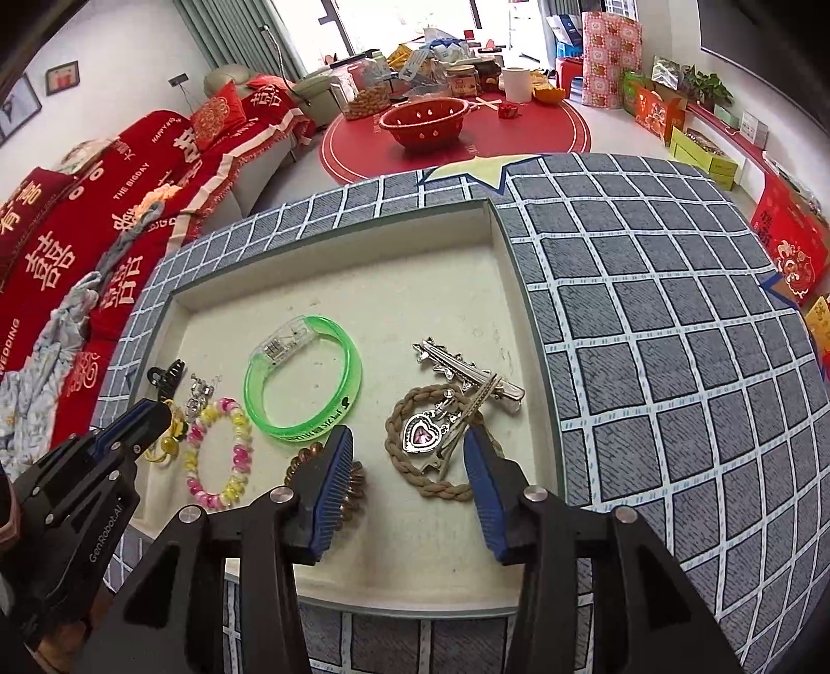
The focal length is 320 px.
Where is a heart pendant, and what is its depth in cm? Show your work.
Location: (422, 436)
Edges: (419, 413), (424, 453)
Size in the image = √((424 − 419)² + (453 − 413)²) = 40 px
Real size ≈ 1.9 cm
Depth = focal length × real size ÷ size in the image = 320 × 1.9 ÷ 40 = 15.2 cm
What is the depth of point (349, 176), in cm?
55.6
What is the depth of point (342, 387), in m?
0.158
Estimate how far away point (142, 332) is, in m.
0.297
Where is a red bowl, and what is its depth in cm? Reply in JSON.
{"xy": [428, 125], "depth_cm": 45.6}
